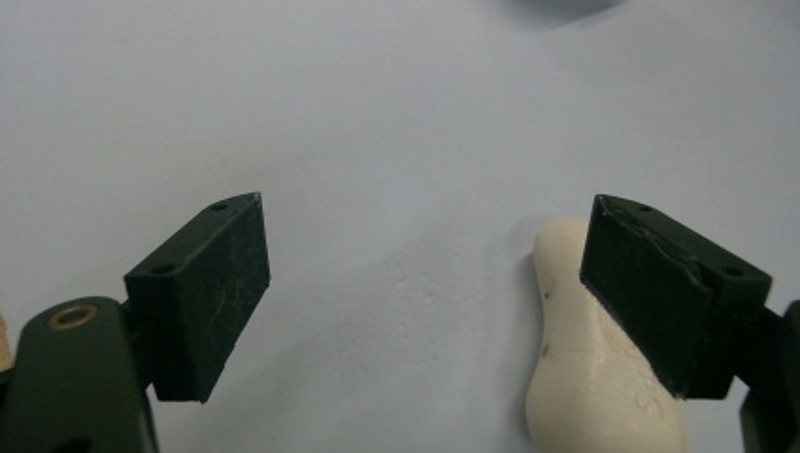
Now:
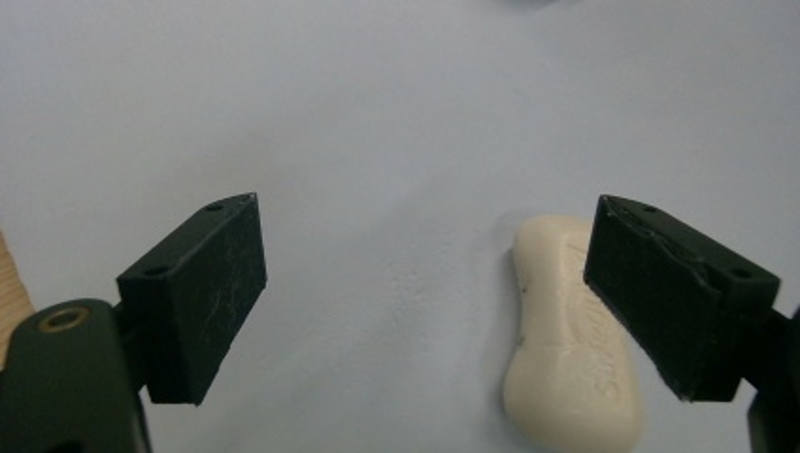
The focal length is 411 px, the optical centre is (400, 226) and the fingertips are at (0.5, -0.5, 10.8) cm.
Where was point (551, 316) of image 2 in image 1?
[581, 321]
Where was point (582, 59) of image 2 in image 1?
[596, 75]
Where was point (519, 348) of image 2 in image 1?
[543, 358]
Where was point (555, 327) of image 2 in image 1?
[586, 333]
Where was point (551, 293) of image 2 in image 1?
[579, 296]
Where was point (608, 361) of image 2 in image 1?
[647, 374]
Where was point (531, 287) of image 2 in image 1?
[555, 291]
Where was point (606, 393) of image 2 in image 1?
[648, 410]
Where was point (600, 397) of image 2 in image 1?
[642, 414]
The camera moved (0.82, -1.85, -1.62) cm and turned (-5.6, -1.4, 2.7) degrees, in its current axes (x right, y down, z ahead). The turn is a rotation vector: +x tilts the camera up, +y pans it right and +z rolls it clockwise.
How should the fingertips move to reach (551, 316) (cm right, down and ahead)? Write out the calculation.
Same point in image 1: (581, 321)
Lens distortion: small
Without the rotation = (581, 321) rotated by (5.6, 1.4, -2.7) degrees = (593, 272)
Shift in y = 272 − 316 = -44 px
Pixels from centre = 272 − 226 = 46 px
Depth = (focal length × move down − pixels from centre × move ahead) / shift = (411 × (-1.85) − 46 × (-1.62)) / (-44) = (-760.35 − (-74.52)) / (-44) = -685.83 / (-44) = 15.6 cm
Right of the camera = (x − centre x) × depth / focal length = (551 − 400) × 15.6 / 411 = 5.7 cm
Down from the camera = (y − centre y) × depth / focal length = (316 − 226) × 15.6 / 411 = 3.4 cm
From the fingertips = (right, down, depth) − fingertips = (5.7, 3.4, 15.6) − (0.5, -0.5, 10.8) = (5.2, 3.9, 4.8) cm
Would closing now pinch that exact spot? no
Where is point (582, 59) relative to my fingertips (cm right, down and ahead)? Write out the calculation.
Same point in image 1: (596, 75)
Lens distortion: small
Without the rotation = (596, 75) rotated by (5.6, 1.4, -2.7) degrees = (609, 15)
Shift in y = 15 − 59 = -44 px
Pixels from centre = 15 − 226 = -211 px
Depth = (focal length × move down − pixels from centre × move ahead) / shift = (411 × (-1.85) − (-211) × (-1.62)) / (-44) = (-760.35 − 341.82) / (-44) = -1102.17 / (-44) = 25.0 cm
Right of the camera ≈ 11.2 cm
Down from the camera ≈ -10.3 cm
From the fingertips = (right, down, depth) − fingertips = (11.2, -10.3, 25.0) − (0.5, -0.5, 10.8) = (10.7, -9.8, 14.2) cm
Would closing now pinch that exact spot? no
